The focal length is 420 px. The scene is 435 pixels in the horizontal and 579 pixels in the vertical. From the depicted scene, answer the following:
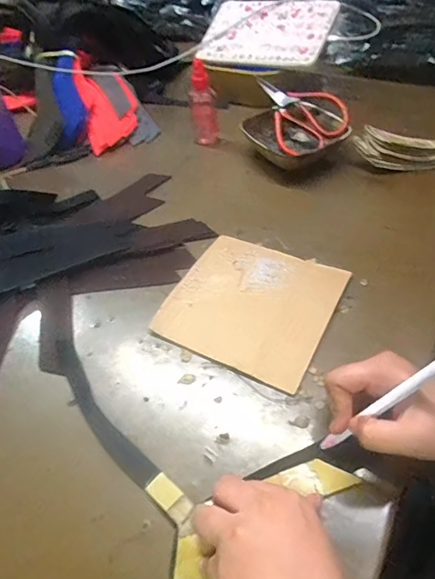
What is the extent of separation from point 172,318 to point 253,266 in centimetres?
10.9

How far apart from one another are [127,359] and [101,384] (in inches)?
1.31

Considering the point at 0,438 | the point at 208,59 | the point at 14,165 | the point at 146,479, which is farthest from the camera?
the point at 208,59

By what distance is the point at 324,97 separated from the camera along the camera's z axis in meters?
0.615

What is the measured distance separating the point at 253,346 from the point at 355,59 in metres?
0.660

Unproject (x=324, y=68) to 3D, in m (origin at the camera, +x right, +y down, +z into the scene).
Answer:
(0.207, -0.428, 0.816)

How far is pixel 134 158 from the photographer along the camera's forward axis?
2.176 feet

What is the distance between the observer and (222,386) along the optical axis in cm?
37.7

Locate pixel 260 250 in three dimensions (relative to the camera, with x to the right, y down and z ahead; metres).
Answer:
(0.049, -0.045, 0.486)

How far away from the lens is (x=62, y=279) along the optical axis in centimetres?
47.8

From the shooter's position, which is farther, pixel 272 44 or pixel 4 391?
pixel 272 44

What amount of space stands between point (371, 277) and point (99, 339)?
0.971 ft

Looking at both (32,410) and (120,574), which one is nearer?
(120,574)

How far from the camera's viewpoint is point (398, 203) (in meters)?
0.545

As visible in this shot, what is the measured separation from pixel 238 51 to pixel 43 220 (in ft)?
1.498

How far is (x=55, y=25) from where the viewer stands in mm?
692

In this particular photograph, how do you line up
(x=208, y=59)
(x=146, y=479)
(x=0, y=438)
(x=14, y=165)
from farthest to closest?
(x=208, y=59), (x=14, y=165), (x=0, y=438), (x=146, y=479)

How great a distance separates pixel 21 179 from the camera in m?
0.650

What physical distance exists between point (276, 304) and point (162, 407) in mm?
154

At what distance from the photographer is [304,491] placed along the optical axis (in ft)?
1.020

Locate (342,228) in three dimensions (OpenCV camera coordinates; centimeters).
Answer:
(15.2, -7.5, 51.5)

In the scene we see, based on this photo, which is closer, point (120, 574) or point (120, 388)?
point (120, 574)

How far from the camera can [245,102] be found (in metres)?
0.733
